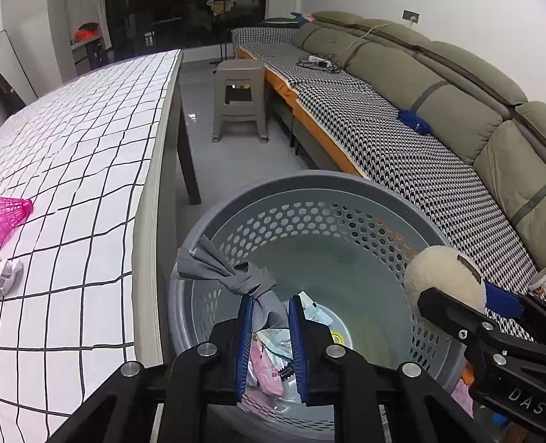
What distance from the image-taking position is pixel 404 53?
1112 millimetres

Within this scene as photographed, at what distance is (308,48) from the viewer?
1899mm

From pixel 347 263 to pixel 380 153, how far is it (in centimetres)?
58.0

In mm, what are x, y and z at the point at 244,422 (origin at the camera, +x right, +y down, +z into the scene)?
(-17, 117, 111)

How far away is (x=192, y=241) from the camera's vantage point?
7.77 inches

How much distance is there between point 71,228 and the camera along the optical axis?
17.0 cm

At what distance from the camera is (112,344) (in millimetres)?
115

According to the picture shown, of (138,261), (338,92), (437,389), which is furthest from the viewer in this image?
(338,92)

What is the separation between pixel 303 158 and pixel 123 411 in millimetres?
1506

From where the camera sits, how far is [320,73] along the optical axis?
4.547 feet

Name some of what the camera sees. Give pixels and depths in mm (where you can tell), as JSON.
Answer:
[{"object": "pink shuttlecock", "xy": [3, 215]}, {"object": "desk", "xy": [79, 138], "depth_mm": 274}, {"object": "pink scrap", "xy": [264, 369], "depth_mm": 324}, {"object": "cloth", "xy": [229, 273], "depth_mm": 128}, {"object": "sofa", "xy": [454, 102], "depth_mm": 872}, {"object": "white paper ball", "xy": [1, 275]}]

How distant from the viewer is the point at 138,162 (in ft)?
0.75

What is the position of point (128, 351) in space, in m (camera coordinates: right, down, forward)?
(-0.084, 0.074, 0.113)

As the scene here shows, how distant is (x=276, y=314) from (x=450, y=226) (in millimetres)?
677

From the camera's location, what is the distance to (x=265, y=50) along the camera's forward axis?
183.7 centimetres

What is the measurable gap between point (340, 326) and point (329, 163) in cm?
78.5

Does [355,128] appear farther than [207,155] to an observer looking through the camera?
No

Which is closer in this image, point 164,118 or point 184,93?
point 164,118
